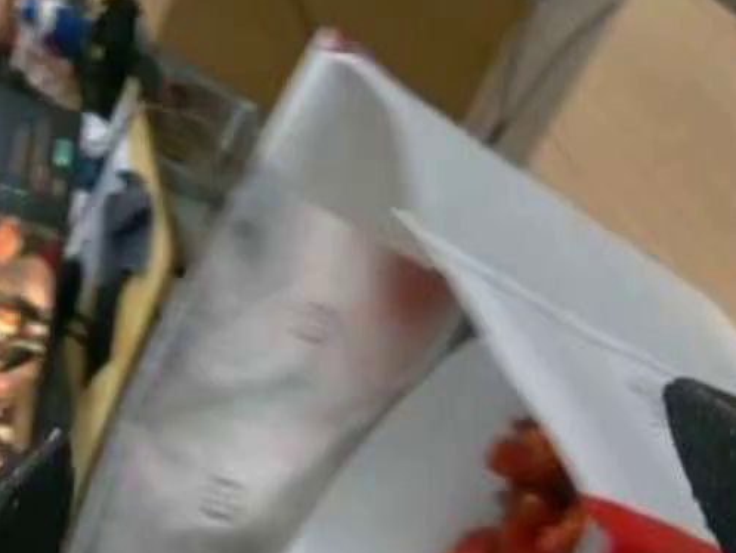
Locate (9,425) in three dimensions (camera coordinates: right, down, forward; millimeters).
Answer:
(-644, 199, 1234)

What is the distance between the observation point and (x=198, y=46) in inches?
64.53

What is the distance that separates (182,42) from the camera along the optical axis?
1.621 m

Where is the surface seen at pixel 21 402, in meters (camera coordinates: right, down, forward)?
(-0.623, 0.169, 1.239)

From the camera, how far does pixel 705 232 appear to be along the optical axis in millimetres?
488

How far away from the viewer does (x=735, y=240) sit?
472mm

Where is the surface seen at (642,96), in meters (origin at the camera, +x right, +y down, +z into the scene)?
(0.197, -0.096, 0.551)

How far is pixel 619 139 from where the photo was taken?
0.557m

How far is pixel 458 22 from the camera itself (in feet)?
6.094

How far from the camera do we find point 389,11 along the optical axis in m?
1.781

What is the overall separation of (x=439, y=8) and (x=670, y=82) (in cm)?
134.3

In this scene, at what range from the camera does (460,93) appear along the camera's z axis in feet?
6.433

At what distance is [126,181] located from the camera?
4.726 feet
